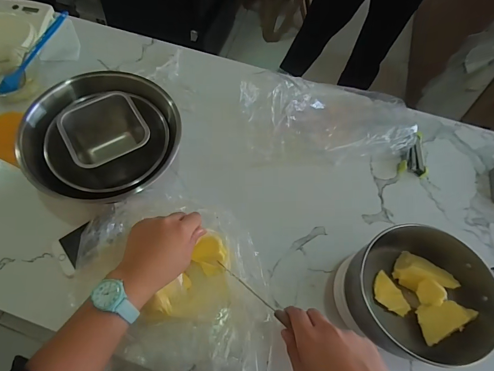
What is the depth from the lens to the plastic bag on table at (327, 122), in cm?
55.9
